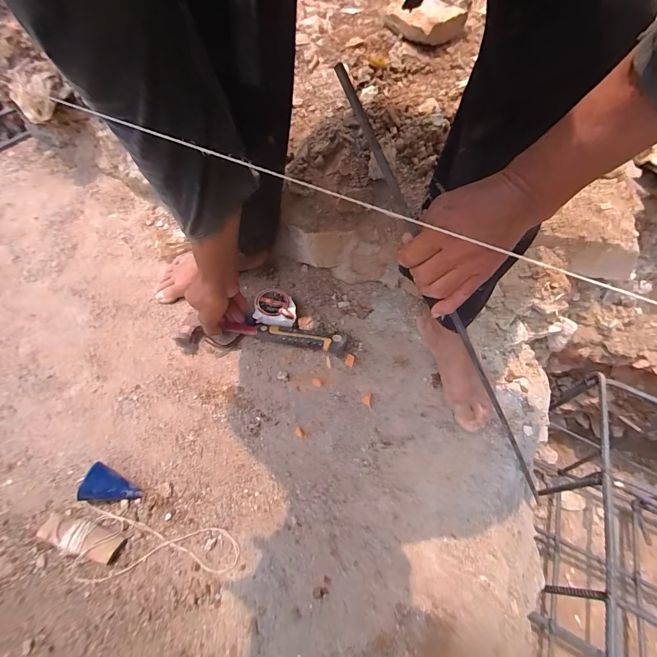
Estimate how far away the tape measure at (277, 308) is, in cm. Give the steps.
Edge pixels: (252, 315), (297, 315)
Physical span ~ 8.1 cm
Span in pixels = 297 - 252 = 45 px
Focal length ~ 340 px
Depth = focal length * physical span / span in pixels = 340 * 8.1 / 45 = 61.2 cm
